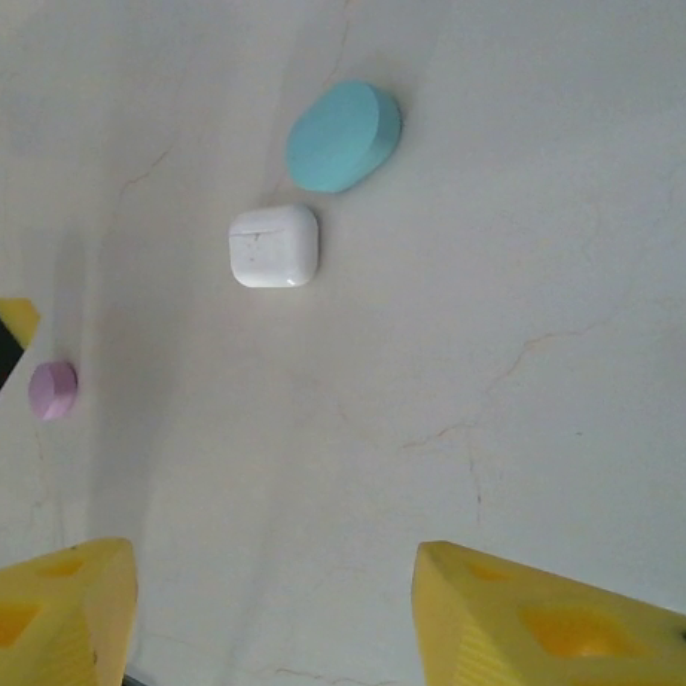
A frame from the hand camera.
Gripper-view vertical move to the light blue oval case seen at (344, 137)	up
the light blue oval case lateral displacement from the fingertips	right: 0.033 m
the light blue oval case observed depth	0.272 m
